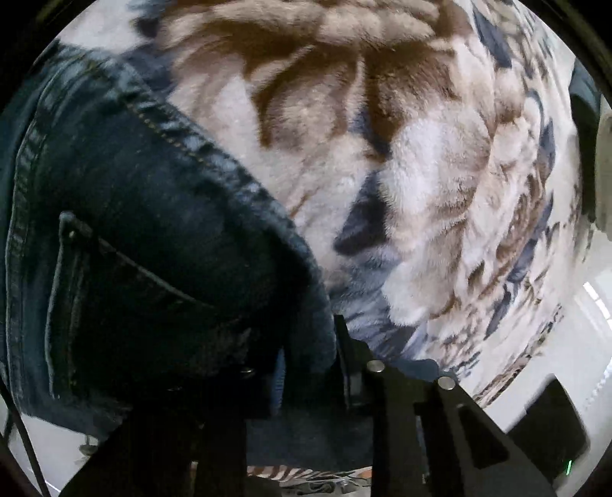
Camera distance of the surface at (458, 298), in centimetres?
About 12 cm
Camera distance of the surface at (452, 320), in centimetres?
About 13 cm
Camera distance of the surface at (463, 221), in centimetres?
About 9 cm
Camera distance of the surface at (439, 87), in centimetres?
About 6 cm
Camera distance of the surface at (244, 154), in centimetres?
About 7 cm
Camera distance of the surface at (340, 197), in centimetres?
About 8 cm
